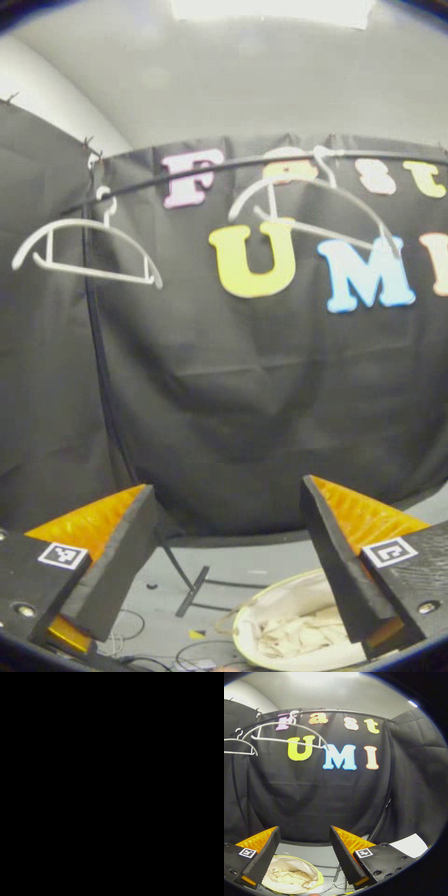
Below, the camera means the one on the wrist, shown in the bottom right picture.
The actual distance between the surface at <263, 816> and the surface at <348, 826> is close to 1053 millimeters.
The camera is separated from the surface at <263, 816> by 872 millimeters.
Seen from the camera, the surface at <348, 826> lies at a depth of 1156 millimeters.
In terms of distance to the camera, between the surface at <383, 787> and the surface at <278, 753> the larger belongs to the surface at <383, 787>.
The camera is separated from the surface at <312, 806> by 1012 millimeters.
The camera's distance to the surface at <307, 765> comes out to 965 millimeters.
The segment joining the surface at <383, 787> and the surface at <255, 795> has a length of 1481 millimeters.
